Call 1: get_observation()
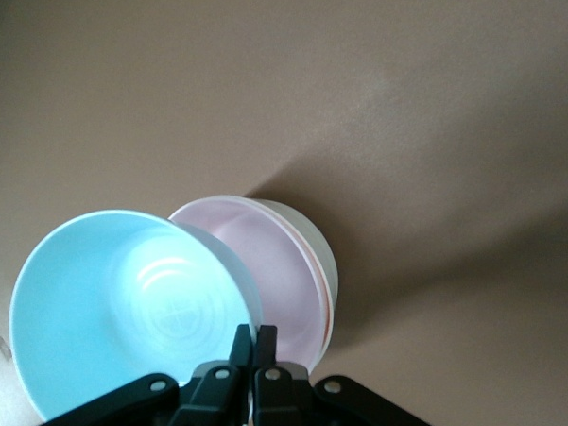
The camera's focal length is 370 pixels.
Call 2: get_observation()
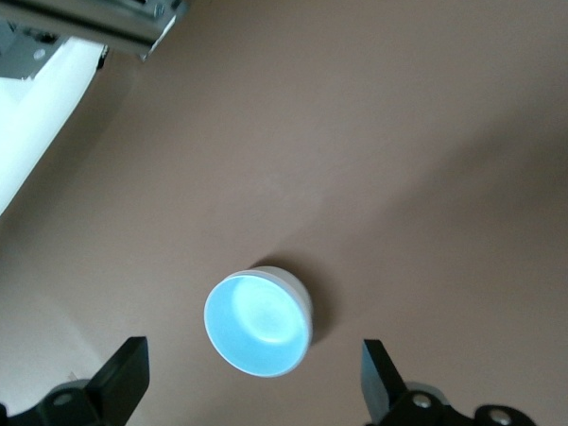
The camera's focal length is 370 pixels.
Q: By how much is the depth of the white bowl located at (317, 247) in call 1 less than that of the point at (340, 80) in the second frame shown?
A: 16.1 centimetres.
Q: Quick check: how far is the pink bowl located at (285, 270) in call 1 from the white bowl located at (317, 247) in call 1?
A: 4.2 centimetres.
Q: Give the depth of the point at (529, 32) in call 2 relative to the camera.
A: 30.6 centimetres.
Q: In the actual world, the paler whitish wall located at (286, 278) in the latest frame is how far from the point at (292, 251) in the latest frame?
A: 3.3 centimetres.
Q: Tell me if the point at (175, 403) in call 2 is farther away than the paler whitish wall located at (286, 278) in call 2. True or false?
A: True.
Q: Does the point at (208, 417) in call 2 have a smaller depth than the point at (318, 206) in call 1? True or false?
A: False.
